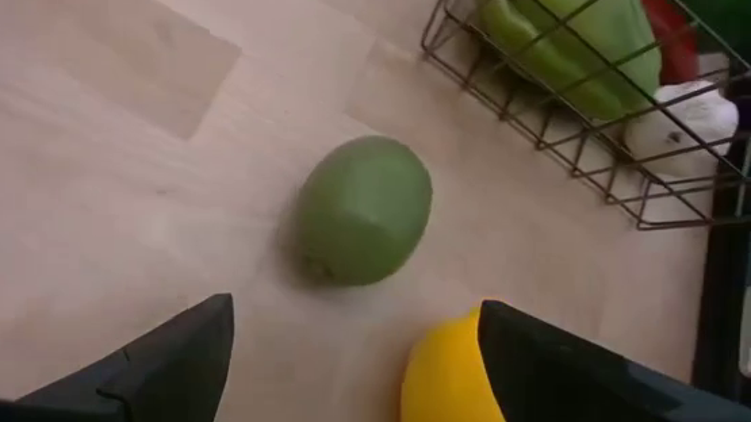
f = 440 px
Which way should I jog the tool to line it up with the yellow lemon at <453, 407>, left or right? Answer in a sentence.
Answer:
Relative to the gripper, the yellow lemon at <453, 407> is on the right.
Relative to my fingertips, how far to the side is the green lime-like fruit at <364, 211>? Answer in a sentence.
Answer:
Compared with the fingertips, the green lime-like fruit at <364, 211> sits off to the side by 0.005 m to the right.
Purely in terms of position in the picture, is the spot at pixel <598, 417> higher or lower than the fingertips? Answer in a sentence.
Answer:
In the picture, the spot at pixel <598, 417> appears lower than the fingertips.
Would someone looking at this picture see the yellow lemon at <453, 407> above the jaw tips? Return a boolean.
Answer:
False.
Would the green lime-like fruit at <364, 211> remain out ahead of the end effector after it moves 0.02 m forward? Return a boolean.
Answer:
True
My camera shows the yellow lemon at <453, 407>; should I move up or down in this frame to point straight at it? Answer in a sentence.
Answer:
In the wrist camera image, pointing straight at the yellow lemon at <453, 407> requires the gripper to move down.
